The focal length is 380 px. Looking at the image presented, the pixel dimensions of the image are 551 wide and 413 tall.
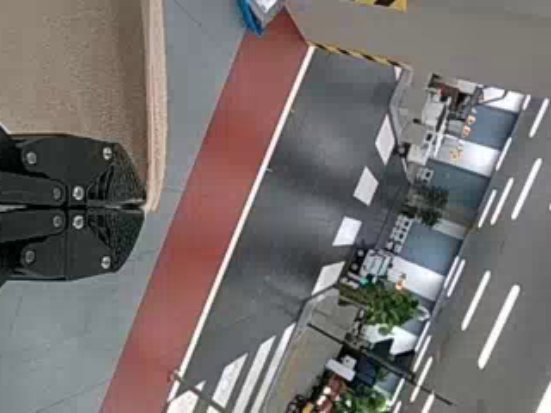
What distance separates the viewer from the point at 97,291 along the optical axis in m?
1.86

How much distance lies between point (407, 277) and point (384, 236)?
1.85 meters

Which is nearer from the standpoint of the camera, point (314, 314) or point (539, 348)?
point (539, 348)

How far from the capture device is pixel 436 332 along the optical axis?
10.51 metres

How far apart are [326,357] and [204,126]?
10530 millimetres

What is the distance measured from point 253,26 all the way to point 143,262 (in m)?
1.46

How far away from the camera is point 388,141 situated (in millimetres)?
7433

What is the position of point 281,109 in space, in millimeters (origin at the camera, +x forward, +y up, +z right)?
(2894, 754, 46)

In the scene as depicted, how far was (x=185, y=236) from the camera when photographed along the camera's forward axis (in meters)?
2.38

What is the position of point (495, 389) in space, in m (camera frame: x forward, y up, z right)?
(4.483, -2.194, 2.624)

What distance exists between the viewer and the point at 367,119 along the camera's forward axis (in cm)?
540.0

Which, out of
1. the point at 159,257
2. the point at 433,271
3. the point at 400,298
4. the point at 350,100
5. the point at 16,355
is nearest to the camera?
the point at 16,355

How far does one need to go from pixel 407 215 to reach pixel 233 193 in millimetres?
12473

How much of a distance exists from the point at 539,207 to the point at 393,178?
409.0 centimetres

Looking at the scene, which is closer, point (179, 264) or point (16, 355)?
point (16, 355)

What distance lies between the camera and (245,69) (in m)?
2.27

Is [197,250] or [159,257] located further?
[197,250]

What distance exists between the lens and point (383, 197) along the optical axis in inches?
379.06

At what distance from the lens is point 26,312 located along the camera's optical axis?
153.4cm

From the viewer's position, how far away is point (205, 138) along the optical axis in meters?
2.18

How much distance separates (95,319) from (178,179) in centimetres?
85.3

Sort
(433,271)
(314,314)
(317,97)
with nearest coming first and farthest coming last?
(317,97)
(314,314)
(433,271)

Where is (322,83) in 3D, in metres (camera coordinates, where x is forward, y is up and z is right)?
(3.431, 1.131, 0.434)
